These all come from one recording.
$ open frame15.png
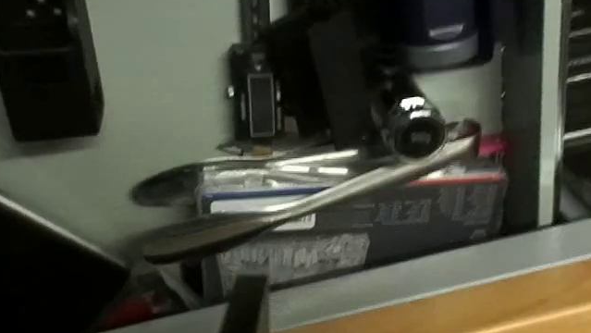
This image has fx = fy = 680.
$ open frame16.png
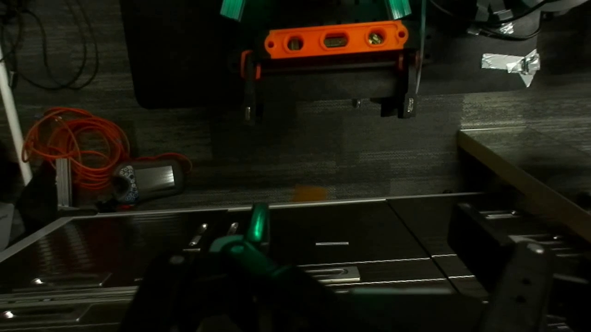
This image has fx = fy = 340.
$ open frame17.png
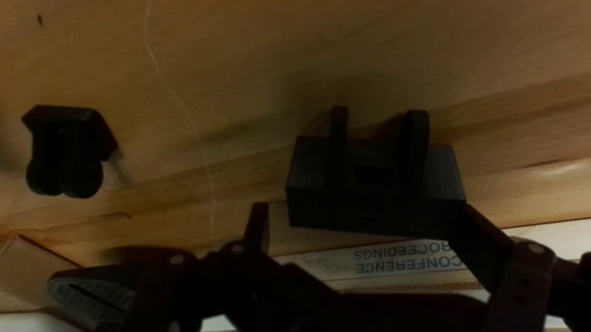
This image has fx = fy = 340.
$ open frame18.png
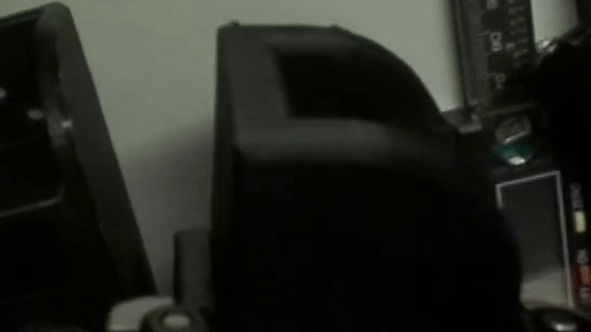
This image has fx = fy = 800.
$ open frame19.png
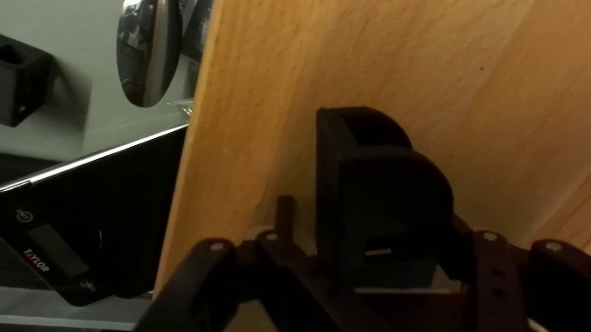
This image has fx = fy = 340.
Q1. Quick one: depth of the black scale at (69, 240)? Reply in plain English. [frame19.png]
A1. The distance from the camera to the black scale at (69, 240) comes out to 29.8 cm.

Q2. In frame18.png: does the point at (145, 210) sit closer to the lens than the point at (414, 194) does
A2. No

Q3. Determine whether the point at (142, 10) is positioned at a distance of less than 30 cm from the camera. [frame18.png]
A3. Yes

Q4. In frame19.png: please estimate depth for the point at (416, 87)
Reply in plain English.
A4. The depth at the point at (416, 87) is 14.4 cm.

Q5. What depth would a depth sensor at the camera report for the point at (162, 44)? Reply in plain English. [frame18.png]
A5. The distance between the lens and the point at (162, 44) is 18.6 cm.

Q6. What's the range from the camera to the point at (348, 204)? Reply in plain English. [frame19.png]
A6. The estimated depth of the point at (348, 204) from the camera is 11.5 cm.

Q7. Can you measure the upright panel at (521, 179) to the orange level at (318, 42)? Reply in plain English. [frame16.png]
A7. The vector from the upright panel at (521, 179) to the orange level at (318, 42) has a length of 84.0 cm.

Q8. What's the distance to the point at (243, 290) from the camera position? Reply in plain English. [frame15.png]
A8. The point at (243, 290) is at a depth of 14.6 cm.

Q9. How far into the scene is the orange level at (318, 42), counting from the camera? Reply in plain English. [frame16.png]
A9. The orange level at (318, 42) appears at a camera distance of 45.7 cm.

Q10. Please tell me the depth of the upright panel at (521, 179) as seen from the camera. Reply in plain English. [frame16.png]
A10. The photo places the upright panel at (521, 179) at a depth of 98.3 cm.

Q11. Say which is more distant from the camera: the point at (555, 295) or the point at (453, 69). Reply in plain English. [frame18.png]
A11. Of the pair the point at (555, 295) and the point at (453, 69), the one farther out is the point at (453, 69).

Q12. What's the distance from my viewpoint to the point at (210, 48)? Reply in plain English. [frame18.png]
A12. From the lens, the point at (210, 48) is about 18.8 cm away.

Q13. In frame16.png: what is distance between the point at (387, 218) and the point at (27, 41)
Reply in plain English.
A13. The Euclidean distance from the point at (387, 218) to the point at (27, 41) measures 150.2 cm.

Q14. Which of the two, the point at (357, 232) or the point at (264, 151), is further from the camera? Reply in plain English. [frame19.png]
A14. Of the point at (357, 232) and the point at (264, 151), the one with the larger depth is the point at (264, 151).

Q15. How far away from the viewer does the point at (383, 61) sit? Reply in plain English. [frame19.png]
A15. The range from the camera to the point at (383, 61) is 13.6 cm.

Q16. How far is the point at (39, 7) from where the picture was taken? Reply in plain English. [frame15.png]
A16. The point at (39, 7) sits 36.4 cm from the camera.

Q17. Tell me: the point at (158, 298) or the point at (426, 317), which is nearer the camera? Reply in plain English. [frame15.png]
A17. Of the point at (158, 298) and the point at (426, 317), the lower depth value goes to the point at (426, 317).

